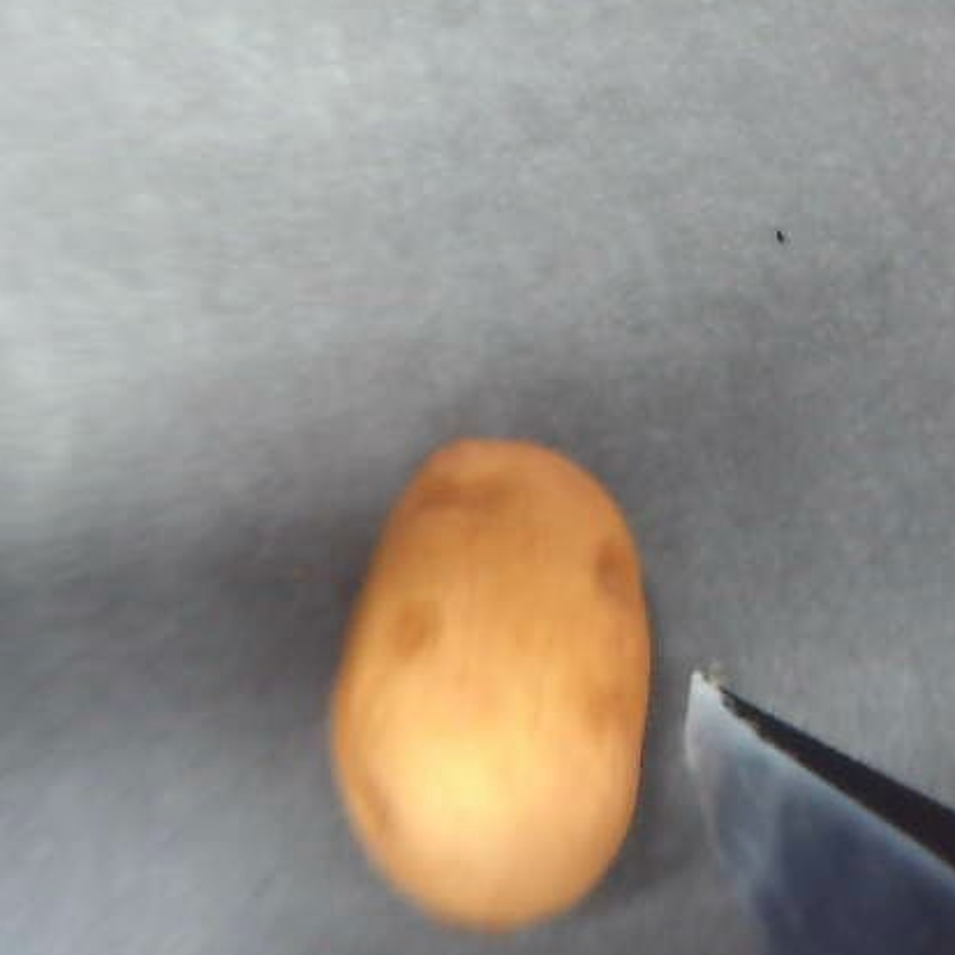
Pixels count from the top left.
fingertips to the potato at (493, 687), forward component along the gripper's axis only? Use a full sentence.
Along the tool axis, the potato at (493, 687) sits beyond the tool tip by 4.5 centimeters.
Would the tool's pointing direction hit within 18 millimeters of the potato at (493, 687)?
nope
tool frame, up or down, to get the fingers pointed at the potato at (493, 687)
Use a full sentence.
To aim directly at the potato at (493, 687), the end effector must shift, in its own frame, down.
